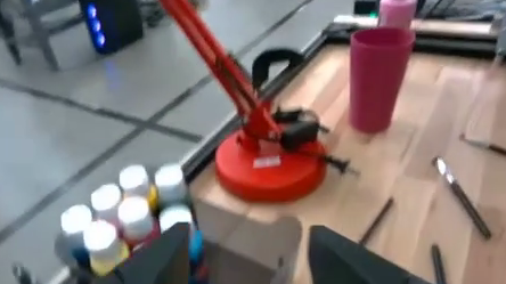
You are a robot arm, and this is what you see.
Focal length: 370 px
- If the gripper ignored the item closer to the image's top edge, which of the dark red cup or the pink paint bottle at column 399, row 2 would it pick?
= the dark red cup
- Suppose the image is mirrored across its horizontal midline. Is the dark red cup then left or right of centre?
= right
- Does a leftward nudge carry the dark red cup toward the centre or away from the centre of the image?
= toward the centre
